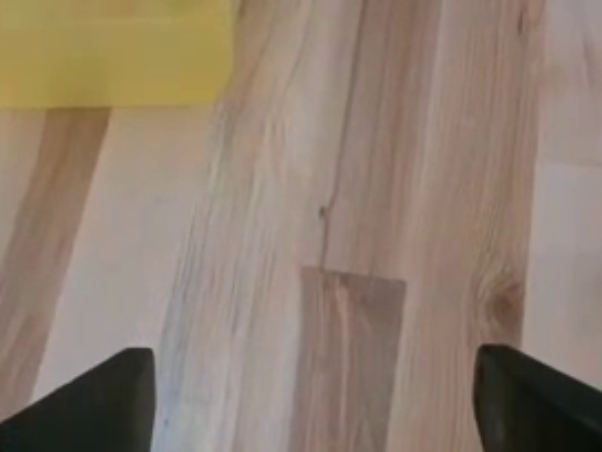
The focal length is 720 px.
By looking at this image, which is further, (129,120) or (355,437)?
(129,120)

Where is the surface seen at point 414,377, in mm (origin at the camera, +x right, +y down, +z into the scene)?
(40, 55, 259)

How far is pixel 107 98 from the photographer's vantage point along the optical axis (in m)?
0.293

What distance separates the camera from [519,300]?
26.9cm

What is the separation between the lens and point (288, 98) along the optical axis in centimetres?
30.2

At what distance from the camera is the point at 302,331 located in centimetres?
26.6

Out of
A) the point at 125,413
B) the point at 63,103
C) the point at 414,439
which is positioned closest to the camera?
the point at 125,413

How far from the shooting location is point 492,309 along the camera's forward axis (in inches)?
10.53

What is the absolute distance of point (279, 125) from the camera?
0.977 ft

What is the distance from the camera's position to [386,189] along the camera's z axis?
0.286 metres

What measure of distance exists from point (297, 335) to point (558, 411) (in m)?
0.186

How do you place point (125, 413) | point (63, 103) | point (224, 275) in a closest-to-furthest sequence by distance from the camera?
point (125, 413)
point (224, 275)
point (63, 103)

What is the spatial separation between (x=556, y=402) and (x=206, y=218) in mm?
212

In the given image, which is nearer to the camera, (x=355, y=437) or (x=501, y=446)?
(x=501, y=446)

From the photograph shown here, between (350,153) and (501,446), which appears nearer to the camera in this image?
(501,446)

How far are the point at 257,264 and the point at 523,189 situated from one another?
0.107 m

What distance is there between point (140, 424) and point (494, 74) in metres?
0.249

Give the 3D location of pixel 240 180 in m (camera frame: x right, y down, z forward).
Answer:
(-0.025, -0.018, 0.289)

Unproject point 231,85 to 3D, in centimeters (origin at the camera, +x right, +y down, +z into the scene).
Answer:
(-3.0, -5.9, 30.5)

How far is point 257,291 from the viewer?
10.70 inches

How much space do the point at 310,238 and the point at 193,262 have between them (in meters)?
0.046

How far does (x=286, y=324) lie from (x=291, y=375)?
0.019m

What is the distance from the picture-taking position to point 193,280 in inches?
10.80
